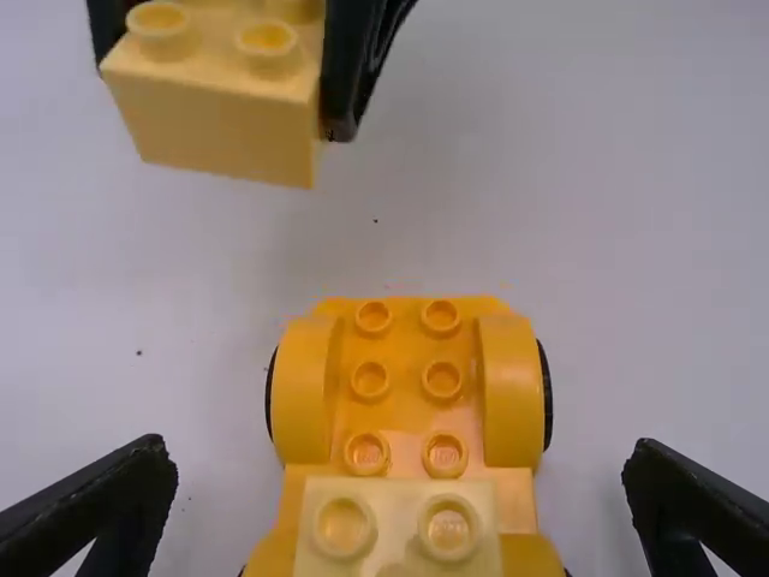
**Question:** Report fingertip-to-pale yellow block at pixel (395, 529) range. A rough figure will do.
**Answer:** The Euclidean distance from the gripper fingertips to the pale yellow block at pixel (395, 529) is 1 inch.

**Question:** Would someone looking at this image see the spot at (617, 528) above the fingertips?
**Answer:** No.

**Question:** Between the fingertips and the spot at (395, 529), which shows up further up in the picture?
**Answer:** The fingertips are further up in the picture.

